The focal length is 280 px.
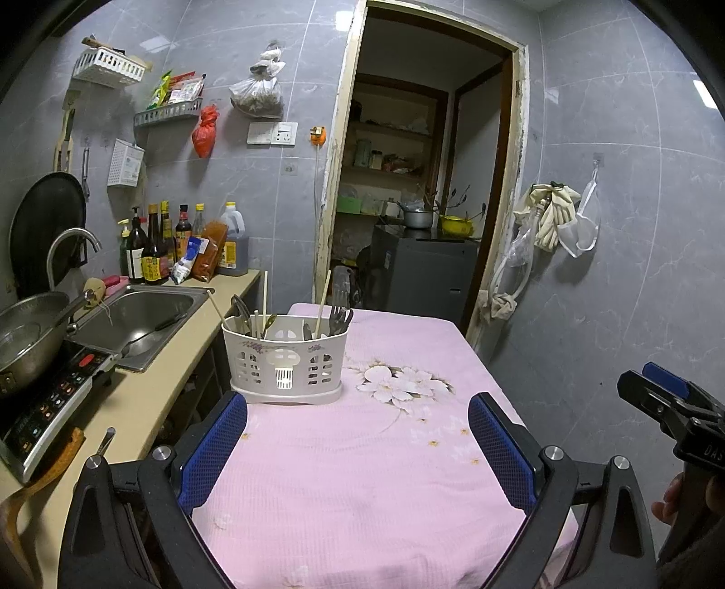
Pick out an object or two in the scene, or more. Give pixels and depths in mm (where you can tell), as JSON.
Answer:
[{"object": "open doorway", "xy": [408, 204]}, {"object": "pink flowered cloth", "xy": [363, 476], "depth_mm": 313}, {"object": "steel sink", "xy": [136, 317], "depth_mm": 694}, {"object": "induction hob", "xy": [50, 408]}, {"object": "beige counter", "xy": [150, 390], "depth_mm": 361}, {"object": "white slotted utensil holder", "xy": [286, 358], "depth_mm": 380}]

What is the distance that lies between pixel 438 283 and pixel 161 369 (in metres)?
1.37

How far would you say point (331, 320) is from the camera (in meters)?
0.43

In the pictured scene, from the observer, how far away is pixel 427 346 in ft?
2.14

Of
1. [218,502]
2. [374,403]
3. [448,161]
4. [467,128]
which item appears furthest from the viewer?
[448,161]

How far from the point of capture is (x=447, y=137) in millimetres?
1813

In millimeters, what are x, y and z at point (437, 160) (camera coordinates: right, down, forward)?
(636, -1241, 1914)

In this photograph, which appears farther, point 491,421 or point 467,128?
point 467,128

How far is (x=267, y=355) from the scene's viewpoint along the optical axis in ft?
1.23

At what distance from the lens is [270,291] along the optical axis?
40.26 inches

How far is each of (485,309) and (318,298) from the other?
67.3cm

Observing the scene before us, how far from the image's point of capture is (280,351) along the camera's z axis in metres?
0.37

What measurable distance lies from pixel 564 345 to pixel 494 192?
0.70 m

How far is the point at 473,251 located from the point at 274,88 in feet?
4.17

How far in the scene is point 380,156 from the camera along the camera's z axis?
198.5 cm

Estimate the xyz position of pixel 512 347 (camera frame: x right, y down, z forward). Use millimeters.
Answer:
(676, 140, 1088)

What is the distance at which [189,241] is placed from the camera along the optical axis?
2.722 ft

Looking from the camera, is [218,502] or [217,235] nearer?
[218,502]
